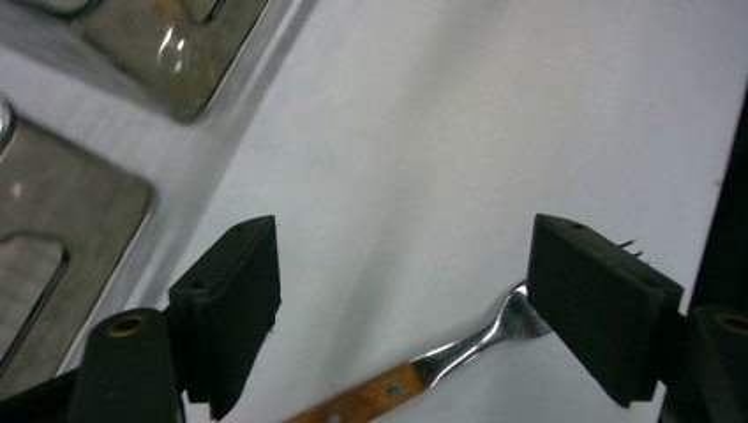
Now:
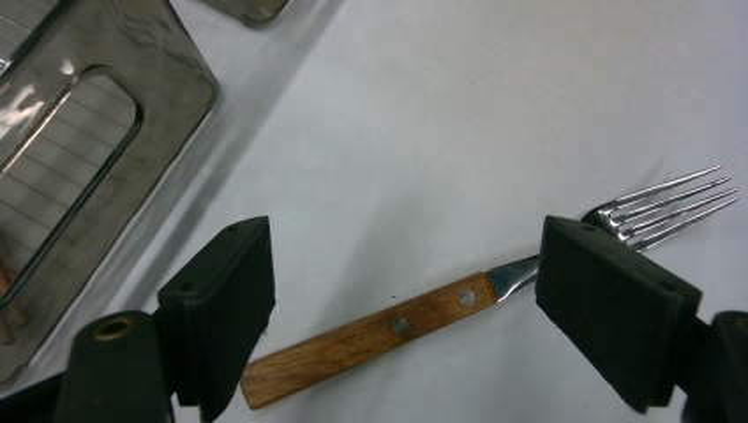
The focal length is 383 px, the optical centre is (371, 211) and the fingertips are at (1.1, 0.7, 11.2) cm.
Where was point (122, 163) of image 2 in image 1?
[55, 297]
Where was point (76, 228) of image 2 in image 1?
[18, 363]
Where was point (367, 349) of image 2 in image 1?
out of view
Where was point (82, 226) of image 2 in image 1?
[23, 360]
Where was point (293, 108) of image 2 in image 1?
[227, 203]
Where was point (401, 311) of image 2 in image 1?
[334, 407]
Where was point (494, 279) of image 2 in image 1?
[422, 368]
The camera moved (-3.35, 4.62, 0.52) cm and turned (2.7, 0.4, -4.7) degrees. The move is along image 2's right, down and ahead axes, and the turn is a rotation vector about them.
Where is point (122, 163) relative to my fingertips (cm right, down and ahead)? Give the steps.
Match in image 1: (55, 297)
Lens distortion: small
With the camera's turn undone = (55, 297) rotated by (-2.7, -0.4, 4.7) degrees = (40, 290)
Parallax in y = 290 − 163 = 127 px
Pixels from centre = 290 − 211 = 79 px
Depth = (focal length × move down − pixels from centre × move ahead) ÷ parallax = (383 × 4.62 − 79 × 0.52) ÷ 127 = (1769.46 − 41.08) ÷ 127 = 1728.38 ÷ 127 = 13.6 cm
Right of the camera = (x − centre x) × depth ÷ focal length = (122 − 371) × 13.6 ÷ 383 = -8.8 cm
Down from the camera = (y − centre y) × depth ÷ focal length = (163 − 211) × 13.6 ÷ 383 = -1.7 cm
From the fingertips = (right, down, depth) − fingertips = (-8.8, -1.7, 13.6) − (1.1, 0.7, 11.2) = (-9.9, -2.4, 2.4) cm
Between the fingers? no
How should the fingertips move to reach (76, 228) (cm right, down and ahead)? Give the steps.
Match in image 1: (18, 363)
Lens distortion: small
With the camera's turn undone = (18, 363) rotated by (-2.7, -0.4, 4.7) degrees = (-6, 355)
Parallax in y = 355 − 228 = 127 px
Pixels from centre = 355 − 211 = 144 px
Depth = (focal length × move down − pixels from centre × move ahead) ÷ parallax = (383 × 4.62 − 144 × 0.52) ÷ 127 = (1769.46 − 74.88) ÷ 127 = 1694.58 ÷ 127 = 13.3 cm
Right of the camera = (x − centre x) × depth ÷ focal length = (76 − 371) × 13.3 ÷ 383 = -10.2 cm
Down from the camera = (y − centre y) × depth ÷ focal length = (228 − 211) × 13.3 ÷ 383 = 0.6 cm
From the fingertips = (right, down, depth) − fingertips = (-10.2, 0.6, 13.3) − (1.1, 0.7, 11.2) = (-11.3, -0.1, 2.1) cm
Between the fingers? no
